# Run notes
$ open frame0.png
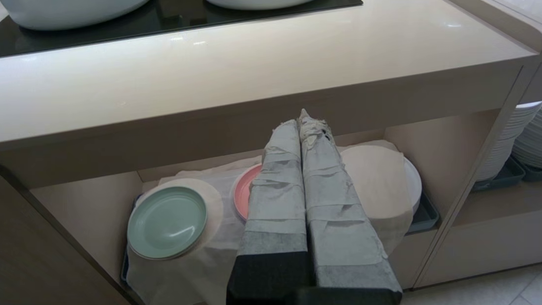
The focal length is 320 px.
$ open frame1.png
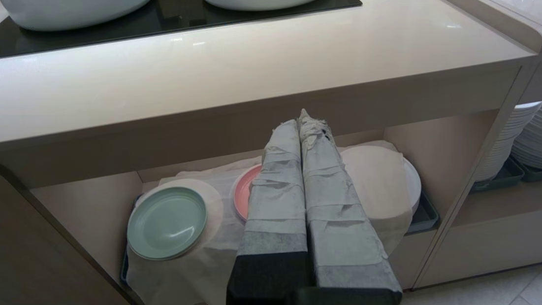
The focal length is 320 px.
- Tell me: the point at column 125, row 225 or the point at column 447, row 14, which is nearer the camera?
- The point at column 447, row 14.
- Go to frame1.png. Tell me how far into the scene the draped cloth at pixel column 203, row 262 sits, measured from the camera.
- 727 mm.
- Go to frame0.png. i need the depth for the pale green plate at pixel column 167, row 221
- 773 mm.
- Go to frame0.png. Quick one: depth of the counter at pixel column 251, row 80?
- 451 mm.
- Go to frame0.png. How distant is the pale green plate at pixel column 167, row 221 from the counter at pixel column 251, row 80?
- 480 mm.
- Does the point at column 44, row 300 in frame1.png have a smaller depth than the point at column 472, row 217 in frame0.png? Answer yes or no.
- Yes.
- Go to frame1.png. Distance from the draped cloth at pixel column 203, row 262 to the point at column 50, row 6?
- 612 mm.
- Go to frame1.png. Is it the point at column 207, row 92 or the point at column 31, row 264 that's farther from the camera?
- The point at column 31, row 264.
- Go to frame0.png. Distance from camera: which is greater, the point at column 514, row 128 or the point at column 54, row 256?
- The point at column 514, row 128.
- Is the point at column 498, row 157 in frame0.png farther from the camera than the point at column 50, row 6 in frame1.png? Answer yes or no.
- Yes.
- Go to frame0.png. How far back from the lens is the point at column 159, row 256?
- 706 mm.
